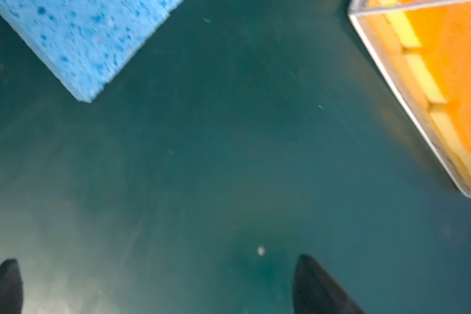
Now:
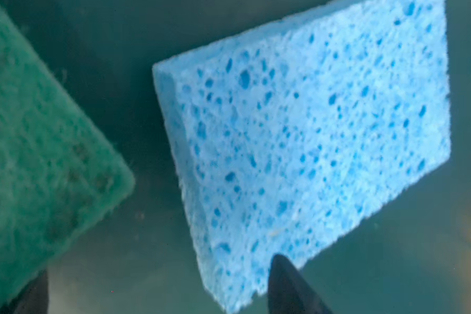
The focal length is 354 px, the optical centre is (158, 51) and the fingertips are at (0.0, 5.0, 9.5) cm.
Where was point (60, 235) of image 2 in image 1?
out of view
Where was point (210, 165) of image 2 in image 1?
[20, 7]
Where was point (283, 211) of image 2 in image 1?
[98, 22]
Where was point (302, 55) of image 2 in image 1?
out of view
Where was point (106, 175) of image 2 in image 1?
out of view
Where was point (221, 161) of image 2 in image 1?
[28, 2]
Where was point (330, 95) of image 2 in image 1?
out of view
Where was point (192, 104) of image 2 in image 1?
out of view
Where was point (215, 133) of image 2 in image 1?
out of view
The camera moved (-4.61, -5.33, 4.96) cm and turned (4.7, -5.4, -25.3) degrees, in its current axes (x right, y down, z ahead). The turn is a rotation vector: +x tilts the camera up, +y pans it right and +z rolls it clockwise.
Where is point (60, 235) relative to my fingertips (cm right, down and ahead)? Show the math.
Match in image 1: out of view, so can't triangulate
Depth ≈ 8.3 cm
Right of the camera ≈ -2.3 cm
Down from the camera ≈ 4.0 cm
Offset = (right, down, depth) − fingertips = (-2.3, 4.0, 8.3) − (0.0, 5.0, 9.5) = (-2.3, -1.0, -1.2) cm
Between the fingers? maybe
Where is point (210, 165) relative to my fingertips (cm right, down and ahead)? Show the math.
Match in image 1: (20, 7)
Lens distortion: small
Without the rotation = (20, 7) rotated by (-4.7, 5.4, 25.3) degrees = (82, -9)
Disparity in y = -9 − 165 = -174 px
Pixels from centre = -9 − 51 = -60 px
Depth = (focal length × move down − pixels from centre × move ahead) ÷ disparity = (354 × (-5.33) − (-60) × 4.96) ÷ (-174) = (-1886.82 − (-297.6)) ÷ (-174) = -1589.22 ÷ (-174) = 9.1 cm
Right of the camera ≈ 1.3 cm
Down from the camera ≈ 2.7 cm
Offset = (right, down, depth) − fingertips = (1.3, 2.7, 9.1) − (0.0, 5.0, 9.5) = (1.3, -2.3, -0.4) cm
Between the fingers? no
